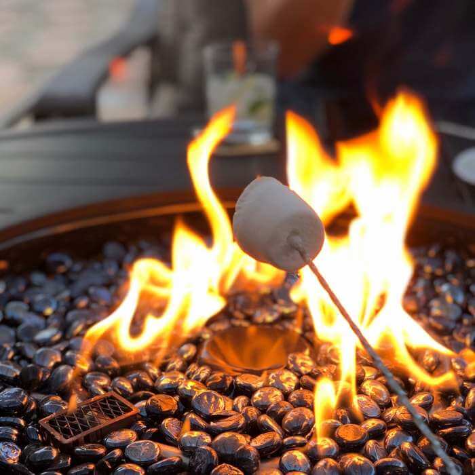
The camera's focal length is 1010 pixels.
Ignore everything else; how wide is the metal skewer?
0.3 cm.
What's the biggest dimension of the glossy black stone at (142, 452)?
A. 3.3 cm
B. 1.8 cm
B
